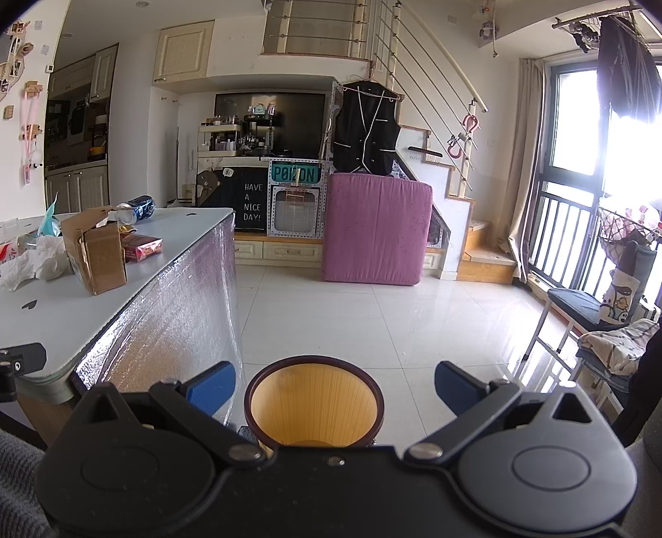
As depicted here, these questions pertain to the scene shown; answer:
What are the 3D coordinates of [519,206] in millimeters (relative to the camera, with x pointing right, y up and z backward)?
(1638, 732, -2390)

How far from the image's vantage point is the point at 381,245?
2104 mm

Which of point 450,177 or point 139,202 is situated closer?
point 139,202

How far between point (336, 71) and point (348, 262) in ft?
4.50

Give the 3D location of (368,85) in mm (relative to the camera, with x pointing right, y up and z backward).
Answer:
(205, 1384, -1784)

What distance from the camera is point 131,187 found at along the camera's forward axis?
2.00 meters

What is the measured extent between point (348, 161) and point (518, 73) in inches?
82.28

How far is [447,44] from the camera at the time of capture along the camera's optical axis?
6.663 feet

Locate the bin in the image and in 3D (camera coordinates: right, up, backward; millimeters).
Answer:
[313, 404], at (-58, -262, -660)

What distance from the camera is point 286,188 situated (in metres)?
2.11

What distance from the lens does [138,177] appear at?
197.0cm

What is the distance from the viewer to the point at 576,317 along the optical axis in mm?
1149

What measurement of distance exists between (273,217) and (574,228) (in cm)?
239.9

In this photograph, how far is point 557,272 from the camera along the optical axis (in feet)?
7.06

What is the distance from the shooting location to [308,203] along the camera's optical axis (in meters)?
2.16

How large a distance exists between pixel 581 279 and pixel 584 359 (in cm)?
145.1

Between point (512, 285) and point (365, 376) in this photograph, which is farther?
point (512, 285)

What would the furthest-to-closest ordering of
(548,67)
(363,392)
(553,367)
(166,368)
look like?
(548,67), (553,367), (363,392), (166,368)
